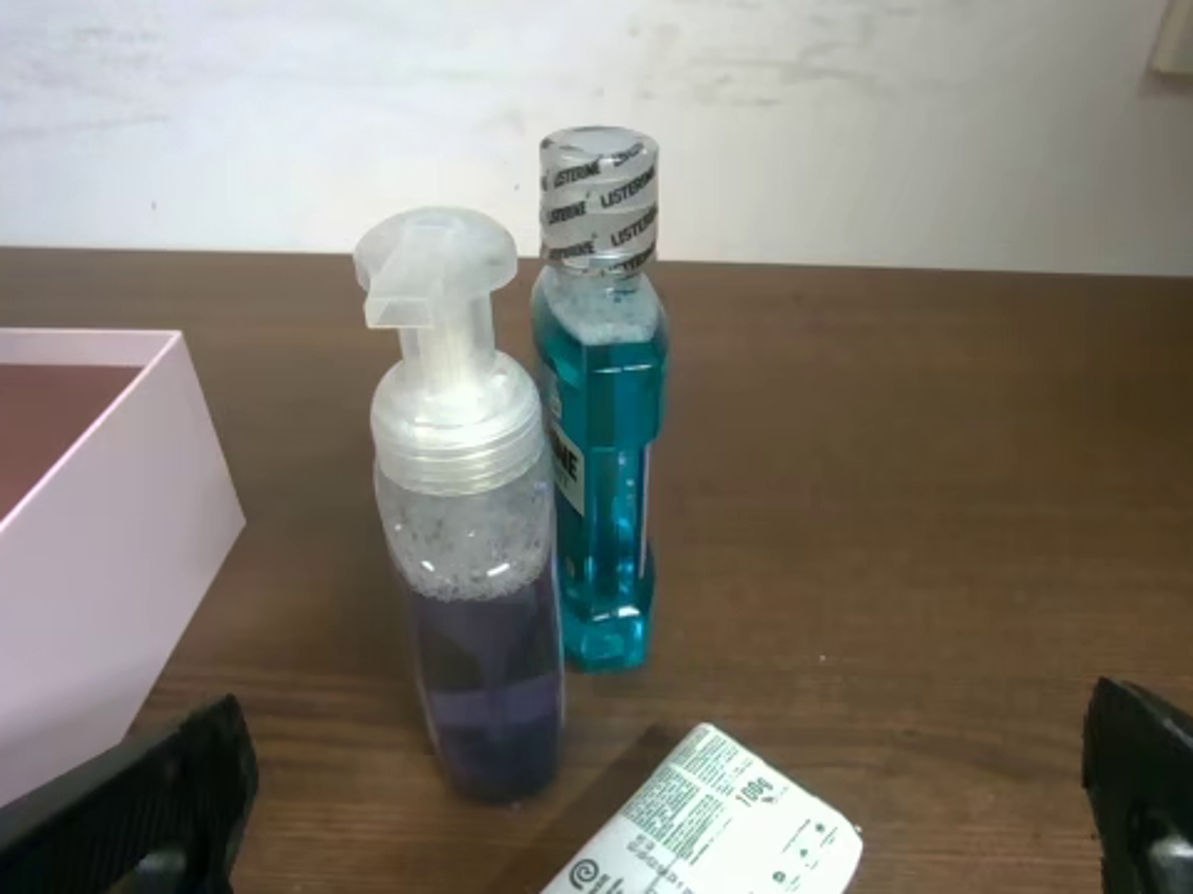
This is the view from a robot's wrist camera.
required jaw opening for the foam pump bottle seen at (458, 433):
4.1 cm
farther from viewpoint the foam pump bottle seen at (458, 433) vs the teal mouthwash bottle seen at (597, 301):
the teal mouthwash bottle
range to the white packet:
20.7 cm
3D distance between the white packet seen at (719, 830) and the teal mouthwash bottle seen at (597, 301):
14.1 cm
